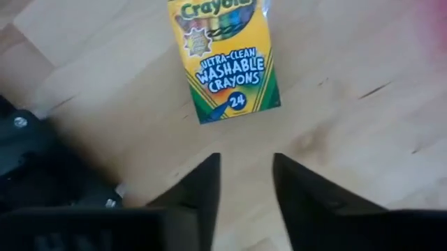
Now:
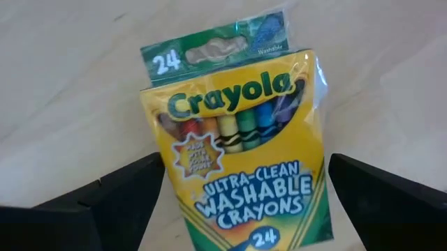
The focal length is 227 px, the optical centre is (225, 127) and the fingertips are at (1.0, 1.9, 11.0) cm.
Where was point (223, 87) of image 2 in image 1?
[211, 0]
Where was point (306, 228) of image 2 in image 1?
[262, 95]
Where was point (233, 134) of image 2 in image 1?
[217, 29]
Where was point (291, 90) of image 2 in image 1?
[249, 2]
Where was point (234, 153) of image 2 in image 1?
[218, 40]
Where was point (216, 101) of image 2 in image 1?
[207, 8]
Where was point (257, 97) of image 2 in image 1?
[230, 6]
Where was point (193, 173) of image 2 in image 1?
[195, 53]
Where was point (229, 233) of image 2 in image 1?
[215, 96]
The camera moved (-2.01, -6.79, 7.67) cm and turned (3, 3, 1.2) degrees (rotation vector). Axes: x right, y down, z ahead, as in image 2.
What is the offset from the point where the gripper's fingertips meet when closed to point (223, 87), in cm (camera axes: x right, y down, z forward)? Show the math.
Same point in image 1: (211, 0)
Lens distortion: small
Without the rotation = (211, 0) rotated by (-3, -3, -1.2) degrees = (197, 15)
Disparity in y = 15 - 87 = -72 px
Pixels from centre = 15 - 127 = -112 px
Depth = (focal length · move down - pixels from centre · move ahead) / disparity = (227 · (-6.79) - (-112) · 7.67) / (-72) = (-1541.33 - (-859.04)) / (-72) = -682.29 / (-72) = 9.5 cm
Right of the camera = (x - centre x) · depth / focal length = (223 - 225) · 9.5 / 227 = -0.1 cm
Down from the camera = (y - centre y) · depth / focal length = (87 - 127) · 9.5 / 227 = -1.7 cm
From the fingertips = (right, down, depth) - fingertips = (-0.1, -1.7, 9.5) - (1.0, 1.9, 11.0) = (-1.1, -3.6, -1.5) cm
Would closing now pinch that exact spot? no
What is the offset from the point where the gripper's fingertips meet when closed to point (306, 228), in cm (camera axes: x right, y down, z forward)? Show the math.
Same point in image 1: (262, 95)
Lens distortion: small
Without the rotation = (262, 95) rotated by (-3, -3, -1.2) degrees = (249, 107)
Disparity in y = 107 - 228 = -121 px
Pixels from centre = 107 - 127 = -20 px
Depth = (focal length · move down - pixels from centre · move ahead) / disparity = (227 · (-6.79) - (-20) · 7.67) / (-121) = (-1541.33 - (-153.4)) / (-121) = -1387.93 / (-121) = 11.5 cm
Right of the camera = (x - centre x) · depth / focal length = (306 - 225) · 11.5 / 227 = 4.1 cm
Down from the camera = (y - centre y) · depth / focal length = (228 - 127) · 11.5 / 227 = 5.1 cm
From the fingertips = (right, down, depth) - fingertips = (4.1, 5.1, 11.5) - (1.0, 1.9, 11.0) = (3.1, 3.2, 0.5) cm
Would closing now pinch that exact spot? no
